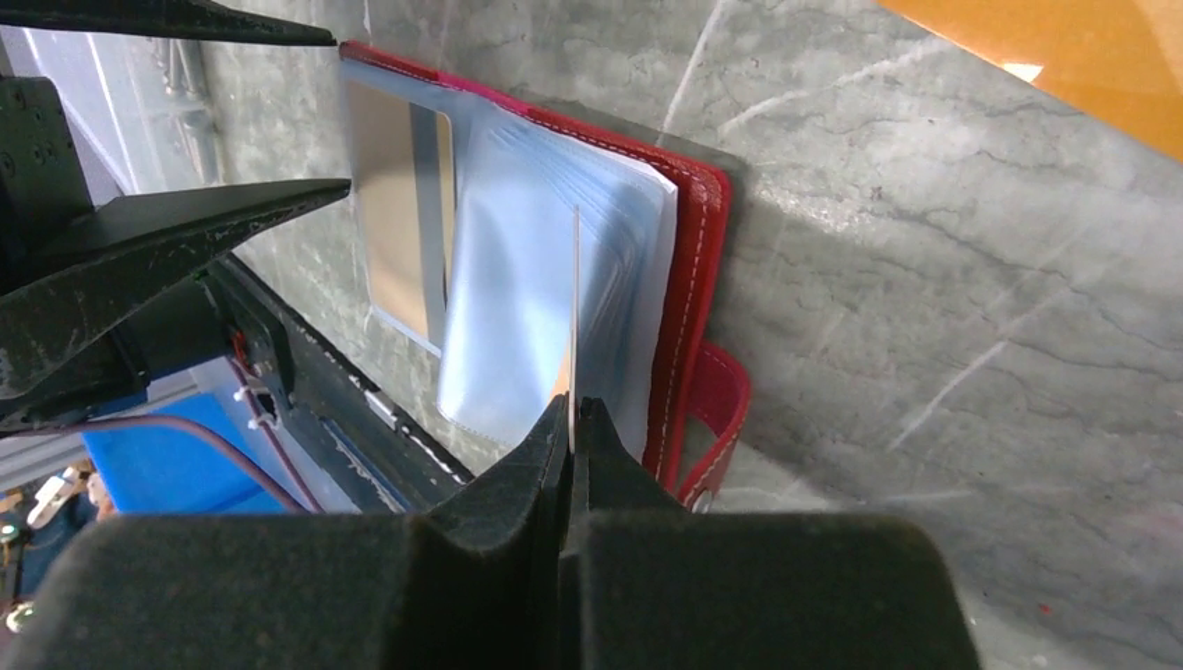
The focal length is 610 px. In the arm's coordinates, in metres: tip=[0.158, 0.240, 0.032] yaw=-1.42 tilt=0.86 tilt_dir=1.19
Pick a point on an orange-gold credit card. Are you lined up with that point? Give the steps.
Orange-gold credit card: pixel (1094, 49)
Going straight down, the gripper lands at: (640, 374)
Error right in the picture ≈ 0.077 m
Error up in the picture ≈ 0.081 m
Picture right, in the arm's axes = (cos(yaw), sin(yaw)) = (cos(-1.42), sin(-1.42)) = (0.150, -0.989)
Picture up, in the arm's axes = (-sin(yaw), cos(yaw)) = (0.989, 0.150)
Move = error right × picture right + error up × picture up = 0.077 × (0.150, -0.989) + 0.081 × (0.989, 0.150) = (0.092, -0.064) m
Goal = tip + move = (0.158, 0.240) + (0.092, -0.064) = (0.250, 0.176) m
Distance to move = √(0.092² + (-0.064)²) = 0.112 m
Lined up (within 0.02 m)? 0.112 ≥ 0.02, so no
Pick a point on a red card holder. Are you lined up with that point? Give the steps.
Red card holder: pixel (701, 377)
Going straight down, the gripper lands at: (640, 374)
Error right in the picture ≈ 0.022 m
Error up in the picture ≈ 0.009 m
Picture right, in the arm's axes = (cos(yaw), sin(yaw)) = (cos(-1.42), sin(-1.42)) = (0.150, -0.989)
Picture up, in the arm's axes = (-sin(yaw), cos(yaw)) = (0.989, 0.150)
Move = error right × picture right + error up × picture up = 0.022 × (0.150, -0.989) + 0.009 × (0.989, 0.150) = (0.012, -0.020) m
Goal = tip + move = (0.158, 0.240) + (0.012, -0.020) = (0.170, 0.220) m
Distance to move = √(0.012² + (-0.020)²) = 0.023 m
Lined up (within 0.02 m)? 0.023 ≥ 0.02, so no
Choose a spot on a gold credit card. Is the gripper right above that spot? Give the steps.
Gold credit card: pixel (405, 166)
Going straight down, the gripper lands at: (640, 374)
Error right in the picture ≈ -0.088 m
Error up in the picture ≈ 0.045 m
Picture right, in the arm's axes = (cos(yaw), sin(yaw)) = (cos(-1.42), sin(-1.42)) = (0.150, -0.989)
Picture up, in the arm's axes = (-sin(yaw), cos(yaw)) = (0.989, 0.150)
Move = error right × picture right + error up × picture up = -0.088 × (0.150, -0.989) + 0.045 × (0.989, 0.150) = (0.031, 0.094) m
Goal = tip + move = (0.158, 0.240) + (0.031, 0.094) = (0.189, 0.334) m
Distance to move = √(0.031² + 0.094²) = 0.099 m
Lined up (within 0.02 m)? 0.099 ≥ 0.02, so no
